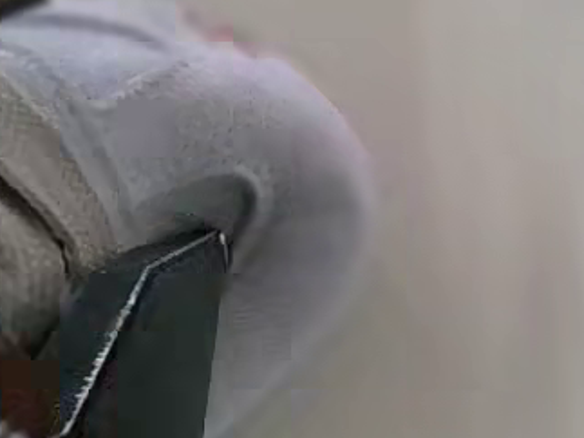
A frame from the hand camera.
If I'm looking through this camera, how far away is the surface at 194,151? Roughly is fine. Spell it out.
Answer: Ten centimetres.
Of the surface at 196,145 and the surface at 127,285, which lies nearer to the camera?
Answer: The surface at 127,285.
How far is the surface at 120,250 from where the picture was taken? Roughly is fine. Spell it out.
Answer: Nine centimetres.
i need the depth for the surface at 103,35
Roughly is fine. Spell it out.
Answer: Ten centimetres.
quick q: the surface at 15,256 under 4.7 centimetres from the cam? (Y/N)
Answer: N.
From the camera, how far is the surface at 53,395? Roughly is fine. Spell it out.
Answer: Six centimetres.
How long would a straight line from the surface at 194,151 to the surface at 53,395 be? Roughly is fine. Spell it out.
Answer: Four centimetres.
